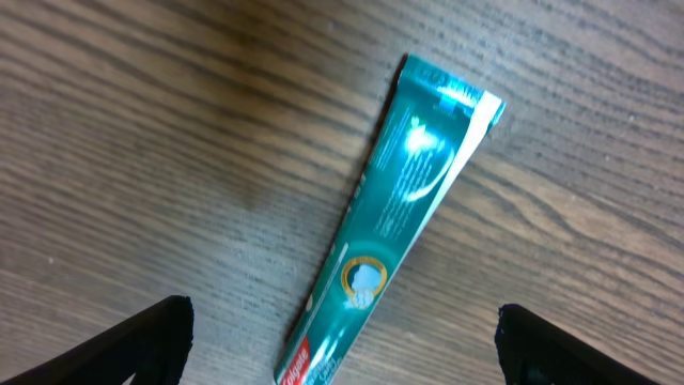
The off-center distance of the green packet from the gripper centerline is 3.1 cm to the right.
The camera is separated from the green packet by 10.4 cm.
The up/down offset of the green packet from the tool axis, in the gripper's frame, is 4.8 cm up.
